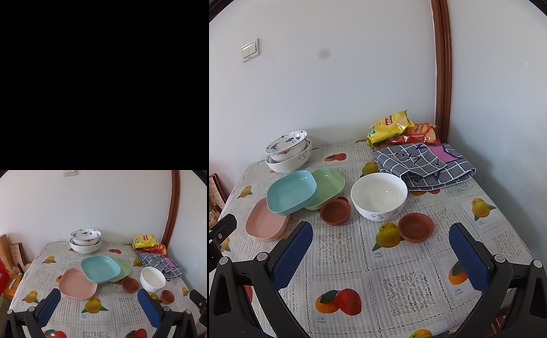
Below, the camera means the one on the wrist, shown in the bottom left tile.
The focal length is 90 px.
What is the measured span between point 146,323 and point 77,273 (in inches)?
12.97

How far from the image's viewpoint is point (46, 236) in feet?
1.947

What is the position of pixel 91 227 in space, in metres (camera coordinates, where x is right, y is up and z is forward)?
(-0.079, 0.183, 0.618)

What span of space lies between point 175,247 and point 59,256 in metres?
0.867

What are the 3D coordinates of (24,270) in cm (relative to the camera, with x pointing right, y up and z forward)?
(-65.7, -11.8, 55.0)

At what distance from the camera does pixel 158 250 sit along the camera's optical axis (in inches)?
21.83

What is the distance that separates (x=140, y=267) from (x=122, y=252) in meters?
0.158

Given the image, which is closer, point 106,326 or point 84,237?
point 106,326

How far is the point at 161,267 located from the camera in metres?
0.368

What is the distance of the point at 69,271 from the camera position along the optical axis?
14.10 inches

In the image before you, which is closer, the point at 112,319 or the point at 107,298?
the point at 112,319

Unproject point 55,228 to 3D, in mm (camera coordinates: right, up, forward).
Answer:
(-340, 191, 578)

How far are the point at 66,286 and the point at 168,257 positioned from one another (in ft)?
2.056

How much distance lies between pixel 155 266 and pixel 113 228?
390mm

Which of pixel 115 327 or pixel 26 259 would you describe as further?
pixel 26 259

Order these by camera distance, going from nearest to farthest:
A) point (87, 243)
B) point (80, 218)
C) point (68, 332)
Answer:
point (68, 332), point (87, 243), point (80, 218)

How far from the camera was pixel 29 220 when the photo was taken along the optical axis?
1.629ft

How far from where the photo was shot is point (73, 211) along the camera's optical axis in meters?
0.541

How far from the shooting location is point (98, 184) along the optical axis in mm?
462

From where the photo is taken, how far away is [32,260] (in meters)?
0.665

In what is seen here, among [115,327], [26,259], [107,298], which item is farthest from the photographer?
[26,259]

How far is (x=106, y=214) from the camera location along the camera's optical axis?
0.581 m

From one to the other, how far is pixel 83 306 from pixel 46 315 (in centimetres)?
23.5
